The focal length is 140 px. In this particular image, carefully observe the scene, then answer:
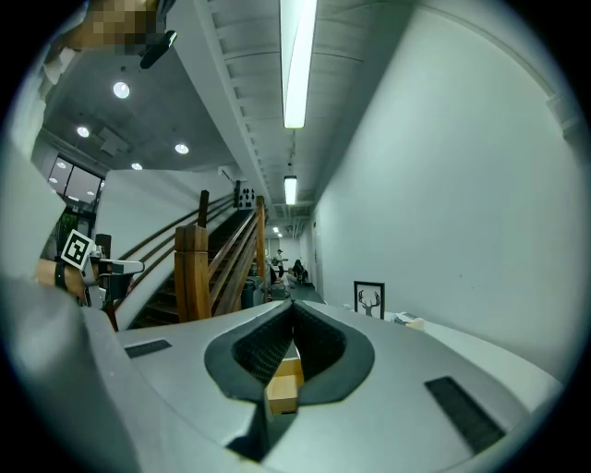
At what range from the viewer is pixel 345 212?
5.000ft

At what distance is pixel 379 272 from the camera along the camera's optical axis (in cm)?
91.8

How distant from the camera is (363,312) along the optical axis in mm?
590

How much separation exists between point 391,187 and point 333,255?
4.686 ft

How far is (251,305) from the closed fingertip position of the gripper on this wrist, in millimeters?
2141

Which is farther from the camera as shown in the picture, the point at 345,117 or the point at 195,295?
the point at 345,117

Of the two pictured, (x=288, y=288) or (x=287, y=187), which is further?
(x=288, y=288)

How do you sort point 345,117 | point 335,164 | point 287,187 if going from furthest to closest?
1. point 287,187
2. point 335,164
3. point 345,117

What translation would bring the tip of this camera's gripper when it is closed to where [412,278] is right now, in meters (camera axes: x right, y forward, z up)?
(0.632, 0.492, -0.192)

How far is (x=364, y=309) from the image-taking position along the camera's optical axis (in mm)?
591

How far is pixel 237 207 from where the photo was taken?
4.695 metres

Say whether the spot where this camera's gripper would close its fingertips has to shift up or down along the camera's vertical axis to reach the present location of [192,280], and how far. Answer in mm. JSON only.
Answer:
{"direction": "down", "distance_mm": 218}

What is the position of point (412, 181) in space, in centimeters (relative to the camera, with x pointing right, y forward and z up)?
(60.5, 57.4, 26.6)

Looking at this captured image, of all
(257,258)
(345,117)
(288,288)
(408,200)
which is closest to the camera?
(408,200)

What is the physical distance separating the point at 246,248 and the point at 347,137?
1.880 metres

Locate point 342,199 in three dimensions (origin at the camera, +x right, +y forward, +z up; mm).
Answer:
(563, 1609, 408)

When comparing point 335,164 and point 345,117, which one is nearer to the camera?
point 345,117

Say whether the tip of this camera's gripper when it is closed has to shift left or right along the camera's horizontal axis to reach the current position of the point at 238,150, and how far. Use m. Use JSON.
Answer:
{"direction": "left", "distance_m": 0.694}

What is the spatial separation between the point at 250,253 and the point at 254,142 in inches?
69.13

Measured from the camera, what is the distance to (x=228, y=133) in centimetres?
121.6

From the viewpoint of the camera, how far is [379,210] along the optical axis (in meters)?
0.903

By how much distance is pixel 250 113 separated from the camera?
121.1 centimetres

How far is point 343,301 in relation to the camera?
163.3 cm

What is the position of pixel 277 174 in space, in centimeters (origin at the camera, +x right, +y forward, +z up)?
(-34.0, 252.4, 111.7)

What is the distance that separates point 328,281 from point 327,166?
6.454ft

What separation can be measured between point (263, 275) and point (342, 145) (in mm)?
2511

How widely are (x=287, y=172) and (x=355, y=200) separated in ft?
5.411
